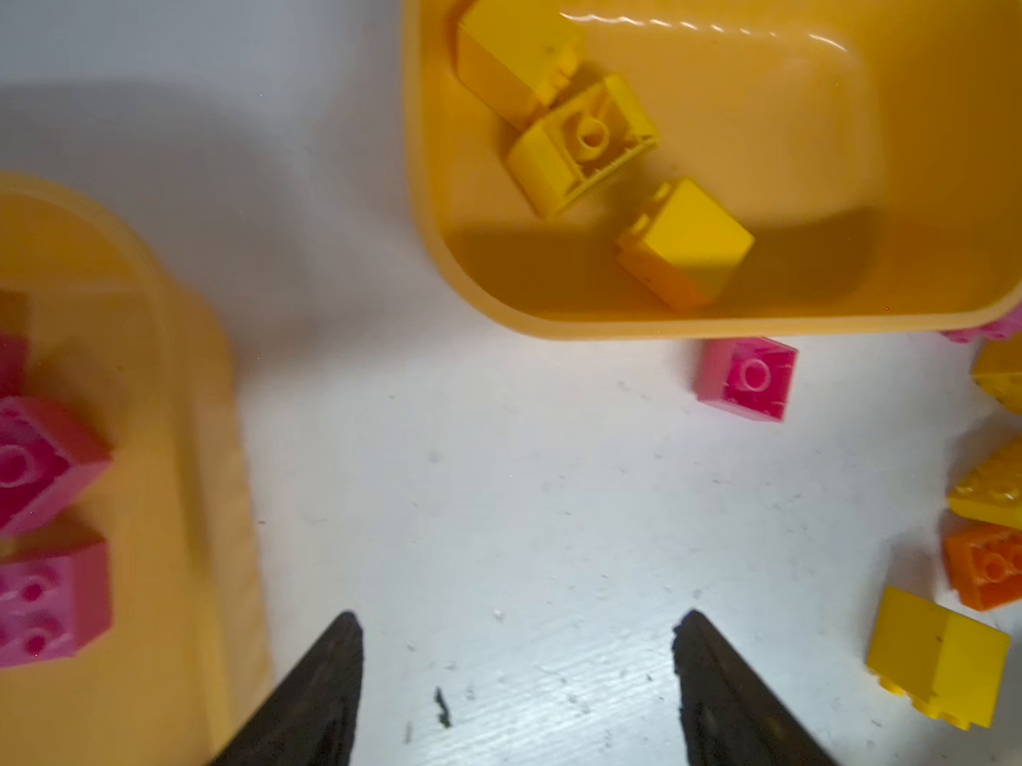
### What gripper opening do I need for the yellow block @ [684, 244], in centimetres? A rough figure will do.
4 centimeters

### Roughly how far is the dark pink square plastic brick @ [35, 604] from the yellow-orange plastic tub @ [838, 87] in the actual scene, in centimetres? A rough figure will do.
39 centimeters

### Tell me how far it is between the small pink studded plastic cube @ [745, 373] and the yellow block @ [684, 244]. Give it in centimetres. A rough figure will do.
6 centimeters

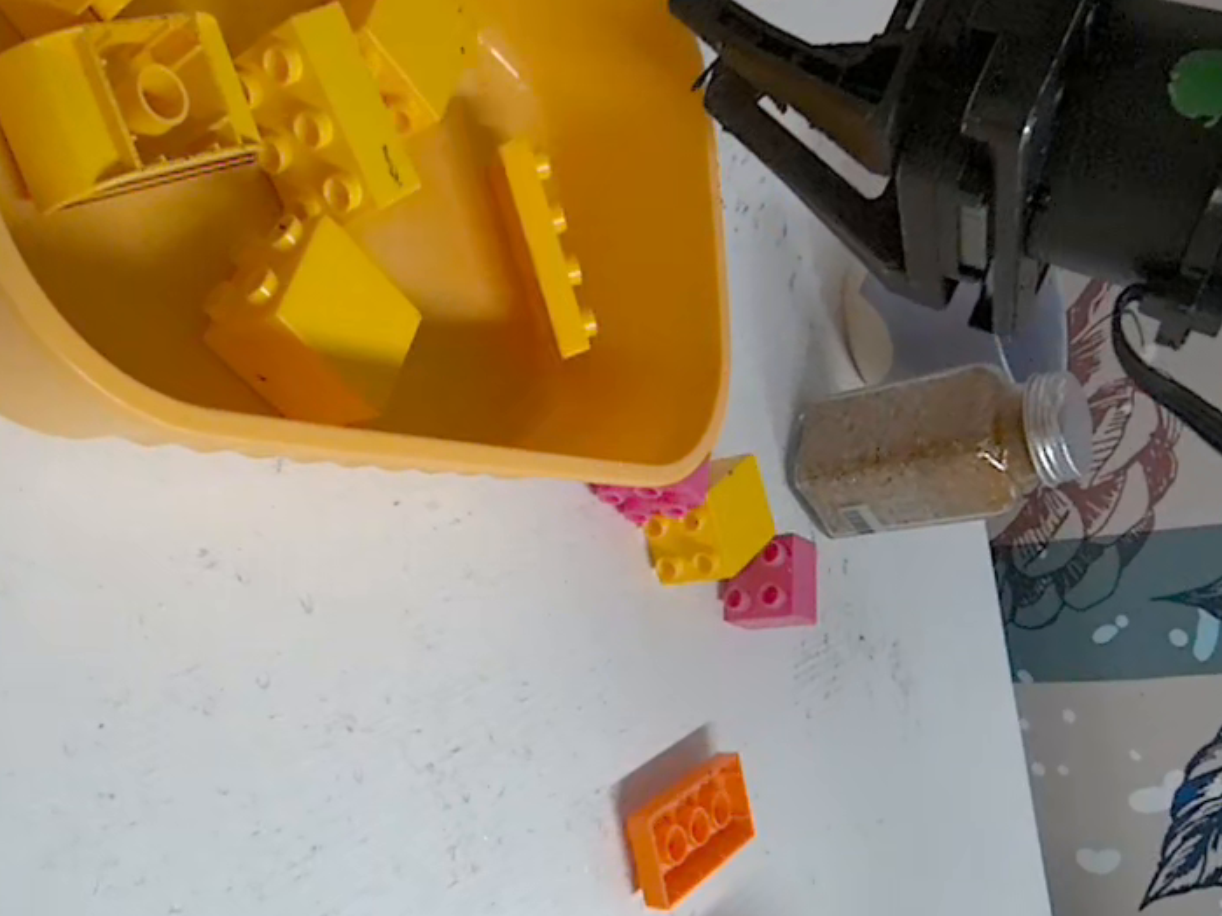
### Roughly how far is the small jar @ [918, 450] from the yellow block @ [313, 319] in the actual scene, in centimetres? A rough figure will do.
30 centimeters

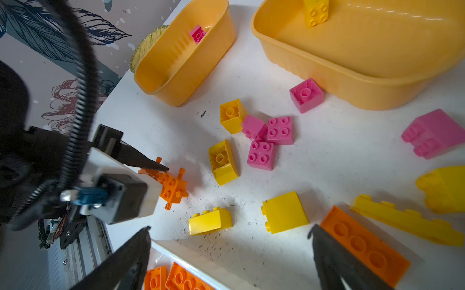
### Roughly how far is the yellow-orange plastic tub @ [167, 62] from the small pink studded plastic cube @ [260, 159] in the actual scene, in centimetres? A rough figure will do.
36 centimeters

